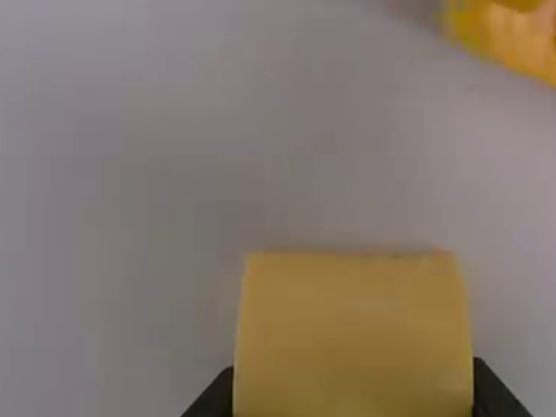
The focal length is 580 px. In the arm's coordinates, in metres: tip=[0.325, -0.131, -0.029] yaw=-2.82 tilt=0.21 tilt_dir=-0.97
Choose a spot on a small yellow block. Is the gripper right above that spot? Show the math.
Small yellow block: pixel (352, 343)
Spot straight below the gripper: (352, 395)
Offset right in the image ≈ 0.001 m
Offset up in the image ≈ 0.018 m
Image right, in the arm's axes = (cos(yaw), sin(yaw)) = (cos(-2.82), sin(-2.82)) = (-0.949, -0.316)
Image up, in the arm's axes = (-sin(yaw), cos(yaw)) = (0.316, -0.949)
Move = offset right × image right + offset up × image up = 0.001 × (-0.949, -0.316) + 0.018 × (0.316, -0.949) = (0.005, -0.017) m
Goal = tip + move = (0.325, -0.131) + (0.005, -0.017) = (0.330, -0.148) m
Distance to move = √(0.005² + (-0.017)²) = 0.018 m
Lined up (within 0.02 m)? 0.018 < 0.02, so yes
